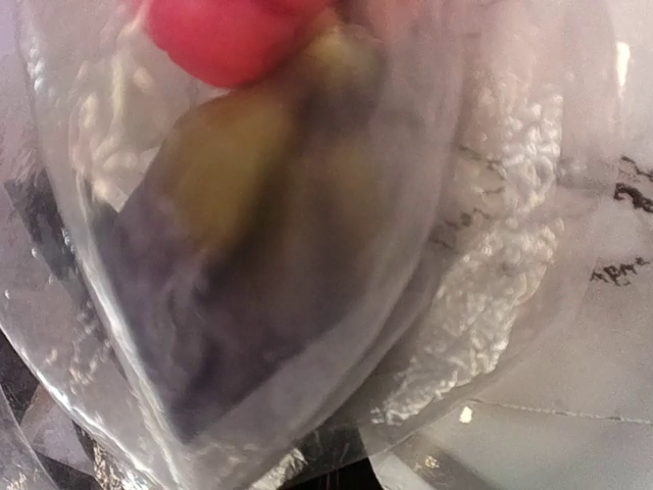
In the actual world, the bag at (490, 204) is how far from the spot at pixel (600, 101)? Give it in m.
0.030 meters
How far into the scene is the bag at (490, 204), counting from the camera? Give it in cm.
6.4 centimeters
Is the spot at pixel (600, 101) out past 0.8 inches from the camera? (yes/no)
yes
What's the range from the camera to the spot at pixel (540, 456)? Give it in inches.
2.2 inches
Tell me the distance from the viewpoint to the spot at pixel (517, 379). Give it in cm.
6.2 centimeters
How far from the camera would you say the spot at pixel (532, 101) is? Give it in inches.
2.1 inches
